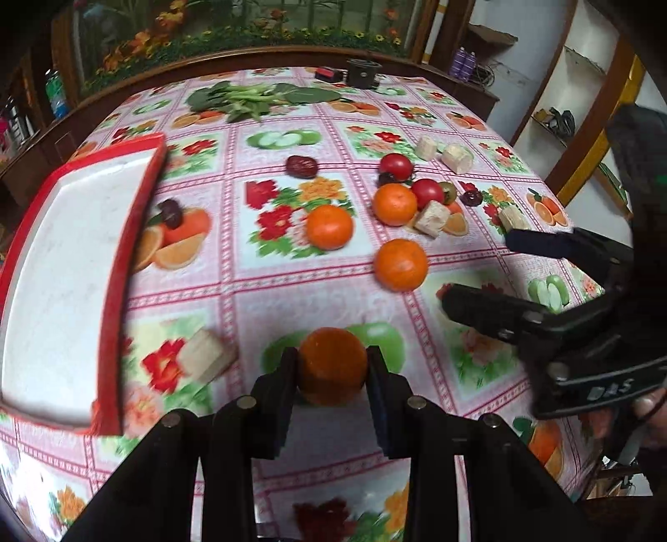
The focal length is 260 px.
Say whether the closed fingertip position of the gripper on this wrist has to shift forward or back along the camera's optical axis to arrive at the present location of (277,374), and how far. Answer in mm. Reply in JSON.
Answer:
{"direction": "back", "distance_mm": 34}

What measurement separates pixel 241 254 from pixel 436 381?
158 millimetres

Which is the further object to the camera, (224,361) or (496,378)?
(496,378)

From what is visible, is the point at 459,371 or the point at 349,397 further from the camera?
the point at 459,371

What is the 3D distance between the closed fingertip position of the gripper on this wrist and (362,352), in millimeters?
25

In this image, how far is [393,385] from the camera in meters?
0.089

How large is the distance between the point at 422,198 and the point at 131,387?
26.6 cm

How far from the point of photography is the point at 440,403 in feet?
0.454

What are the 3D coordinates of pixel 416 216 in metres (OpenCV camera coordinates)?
(0.078, -0.064, 0.216)

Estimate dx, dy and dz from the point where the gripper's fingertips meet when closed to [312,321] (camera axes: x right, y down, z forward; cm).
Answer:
(-1.0, -1.4, 2.6)

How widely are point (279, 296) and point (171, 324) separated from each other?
0.248 ft

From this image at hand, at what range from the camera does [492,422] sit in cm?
6.3

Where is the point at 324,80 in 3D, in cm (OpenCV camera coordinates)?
(-1.1, -43.2, 40.7)

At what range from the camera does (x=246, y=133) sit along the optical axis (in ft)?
0.847

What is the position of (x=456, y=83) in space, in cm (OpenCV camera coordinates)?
(68.8, -110.7, 93.1)

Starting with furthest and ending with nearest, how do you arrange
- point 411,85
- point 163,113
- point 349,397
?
1. point 411,85
2. point 163,113
3. point 349,397

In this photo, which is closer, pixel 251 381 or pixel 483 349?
pixel 251 381

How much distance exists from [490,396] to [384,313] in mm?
99

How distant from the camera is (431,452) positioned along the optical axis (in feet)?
0.178

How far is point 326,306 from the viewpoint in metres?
0.163

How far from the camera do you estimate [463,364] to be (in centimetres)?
15.3

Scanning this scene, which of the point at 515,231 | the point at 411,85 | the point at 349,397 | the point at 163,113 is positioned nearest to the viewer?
the point at 349,397

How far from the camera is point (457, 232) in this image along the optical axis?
21.7 cm

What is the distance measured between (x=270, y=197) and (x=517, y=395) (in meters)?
0.257

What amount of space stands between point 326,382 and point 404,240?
0.106 meters

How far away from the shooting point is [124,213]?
176 mm

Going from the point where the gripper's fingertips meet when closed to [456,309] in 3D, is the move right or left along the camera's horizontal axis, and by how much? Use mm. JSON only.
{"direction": "right", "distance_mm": 58}
